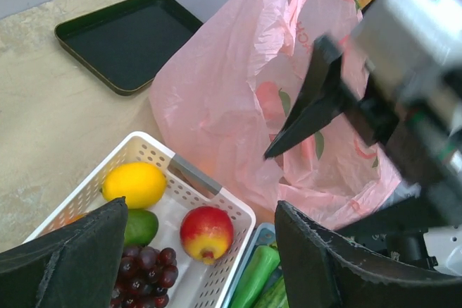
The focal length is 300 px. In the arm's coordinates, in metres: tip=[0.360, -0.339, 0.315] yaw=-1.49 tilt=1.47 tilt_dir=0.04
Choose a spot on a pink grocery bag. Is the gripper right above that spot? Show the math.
Pink grocery bag: pixel (228, 82)
Spot straight below the gripper: (127, 293)
Error right in the image ≈ 0.046 m
Error up in the image ≈ 0.175 m
Image right, in the arm's axes = (cos(yaw), sin(yaw)) = (cos(-1.49), sin(-1.49)) = (0.081, -0.997)
Image up, in the arm's axes = (-sin(yaw), cos(yaw)) = (0.997, 0.081)
Move = error right × image right + error up × image up = 0.046 × (0.081, -0.997) + 0.175 × (0.997, 0.081) = (0.178, -0.032) m
Goal = tip + move = (0.360, -0.339) + (0.178, -0.032) = (0.538, -0.371) m
Distance to move = √(0.178² + (-0.032)²) = 0.181 m
Lined up (within 0.02 m)? 0.181 ≥ 0.02, so no
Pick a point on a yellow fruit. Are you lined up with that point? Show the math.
Yellow fruit: pixel (134, 181)
Spot straight below the gripper: (127, 293)
Error right in the image ≈ -0.013 m (measured in the arm's xy plane; from this camera angle, the point appears right of the landing spot)
Error up in the image ≈ 0.135 m
Image right, in the arm's axes = (cos(yaw), sin(yaw)) = (cos(-1.49), sin(-1.49)) = (0.081, -0.997)
Image up, in the arm's axes = (-sin(yaw), cos(yaw)) = (0.997, 0.081)
Move = error right × image right + error up × image up = -0.013 × (0.081, -0.997) + 0.135 × (0.997, 0.081) = (0.134, 0.024) m
Goal = tip + move = (0.360, -0.339) + (0.134, 0.024) = (0.494, -0.315) m
Distance to move = √(0.134² + 0.024²) = 0.136 m
Lined up (within 0.02 m)? 0.136 ≥ 0.02, so no
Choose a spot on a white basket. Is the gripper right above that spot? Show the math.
White basket: pixel (196, 293)
Spot straight below the gripper: (127, 293)
Error right in the image ≈ 0.099 m
Error up in the image ≈ 0.019 m
Image right, in the arm's axes = (cos(yaw), sin(yaw)) = (cos(-1.49), sin(-1.49)) = (0.081, -0.997)
Image up, in the arm's axes = (-sin(yaw), cos(yaw)) = (0.997, 0.081)
Move = error right × image right + error up × image up = 0.099 × (0.081, -0.997) + 0.019 × (0.997, 0.081) = (0.027, -0.097) m
Goal = tip + move = (0.360, -0.339) + (0.027, -0.097) = (0.387, -0.436) m
Distance to move = √(0.027² + (-0.097)²) = 0.101 m
Lined up (within 0.02 m)? 0.101 ≥ 0.02, so no
